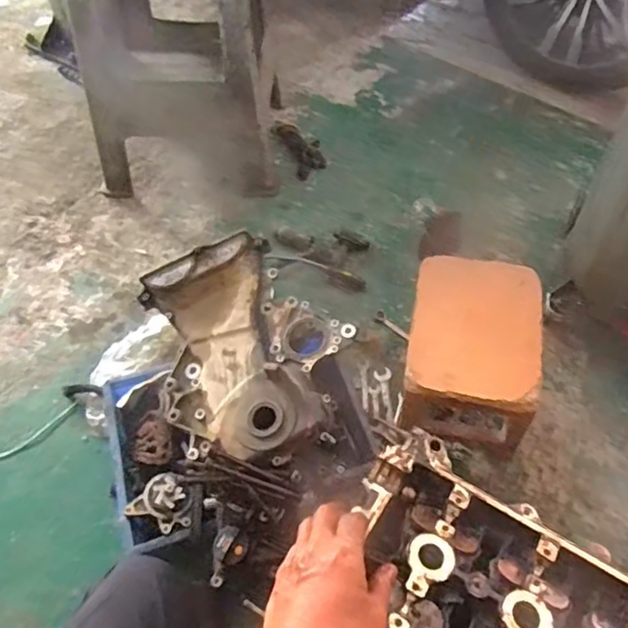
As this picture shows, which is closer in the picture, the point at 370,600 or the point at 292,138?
the point at 370,600

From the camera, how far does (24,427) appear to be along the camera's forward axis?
113.5 centimetres

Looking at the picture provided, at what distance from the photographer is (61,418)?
1.141 meters

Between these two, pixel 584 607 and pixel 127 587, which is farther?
pixel 127 587

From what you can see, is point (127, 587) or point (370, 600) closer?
point (370, 600)

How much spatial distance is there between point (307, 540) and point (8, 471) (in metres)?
0.835

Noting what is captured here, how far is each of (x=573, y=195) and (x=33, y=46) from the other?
1.693 metres

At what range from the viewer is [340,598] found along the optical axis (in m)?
0.414

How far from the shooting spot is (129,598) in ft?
2.982

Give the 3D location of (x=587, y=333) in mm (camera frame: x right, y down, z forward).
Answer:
(515, 37, 1070)

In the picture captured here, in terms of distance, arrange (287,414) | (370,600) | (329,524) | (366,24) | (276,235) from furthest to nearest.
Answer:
(366,24) → (276,235) → (287,414) → (329,524) → (370,600)

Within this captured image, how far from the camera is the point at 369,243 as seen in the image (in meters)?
1.299

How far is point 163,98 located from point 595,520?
1299mm

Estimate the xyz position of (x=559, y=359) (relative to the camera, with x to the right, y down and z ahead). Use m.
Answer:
(0.466, 0.086, 1.079)

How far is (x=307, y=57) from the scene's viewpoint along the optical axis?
1767mm

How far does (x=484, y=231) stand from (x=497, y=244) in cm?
5.0

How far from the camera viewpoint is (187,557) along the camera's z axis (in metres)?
0.928

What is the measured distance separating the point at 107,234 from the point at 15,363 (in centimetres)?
39.2

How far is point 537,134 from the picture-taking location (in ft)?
5.162

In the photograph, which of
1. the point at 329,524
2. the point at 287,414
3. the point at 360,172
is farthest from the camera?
the point at 360,172

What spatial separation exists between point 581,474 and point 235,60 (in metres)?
1.084

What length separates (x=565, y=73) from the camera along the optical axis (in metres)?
1.669

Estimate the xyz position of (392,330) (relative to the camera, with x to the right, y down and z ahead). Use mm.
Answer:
(170, 35, 1247)
